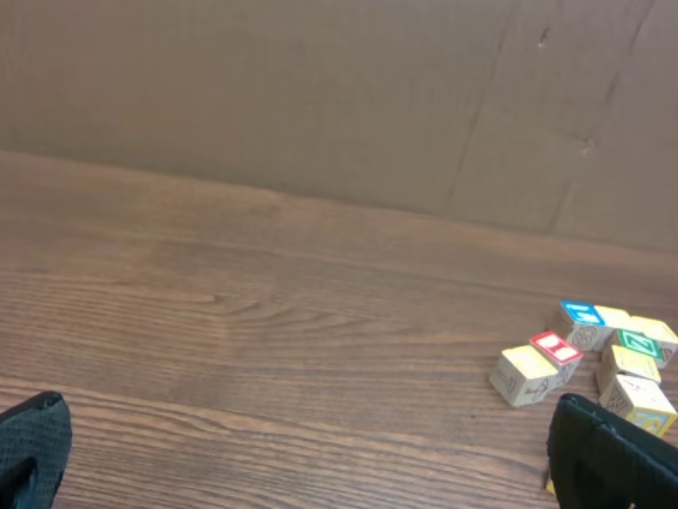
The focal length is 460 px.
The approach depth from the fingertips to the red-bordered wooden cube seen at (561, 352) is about 21 centimeters.
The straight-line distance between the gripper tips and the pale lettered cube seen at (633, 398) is 33 centimeters.
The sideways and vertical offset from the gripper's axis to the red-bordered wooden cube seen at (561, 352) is 20 centimeters to the right and 15 centimeters down.
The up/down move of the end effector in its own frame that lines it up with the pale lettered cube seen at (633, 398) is 16 centimeters down.
